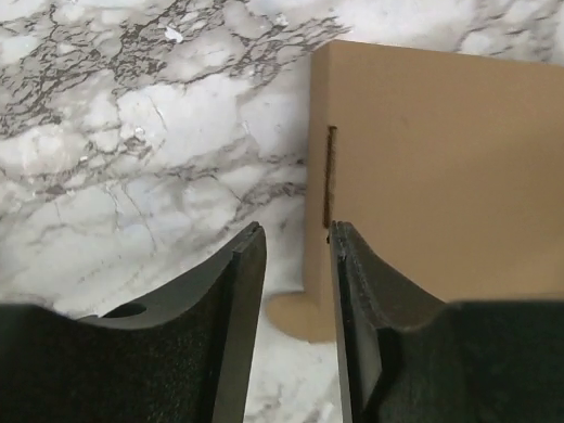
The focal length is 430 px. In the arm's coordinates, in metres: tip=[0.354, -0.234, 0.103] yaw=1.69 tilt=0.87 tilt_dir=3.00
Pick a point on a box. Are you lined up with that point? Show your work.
Box: at (489, 167)
Spot straight below the gripper: (259, 205)
Gap right in the picture ≈ 0.117 m
Gap up in the picture ≈ 0.020 m
Picture right, in the arm's axes = (cos(yaw), sin(yaw)) = (cos(1.69), sin(1.69)) = (-0.119, 0.993)
Picture up, in the arm's axes = (-sin(yaw), cos(yaw)) = (-0.993, -0.119)
Move = gap right * picture right + gap up * picture up = 0.117 * (-0.119, 0.993) + 0.020 * (-0.993, -0.119) = (-0.034, 0.114) m
Goal = tip + move = (0.354, -0.234) + (-0.034, 0.114) = (0.320, -0.120) m
Distance to move = sqrt((-0.034)^2 + 0.114^2) = 0.119 m
Lined up (within 0.02 m)? 0.119 >= 0.02, so no
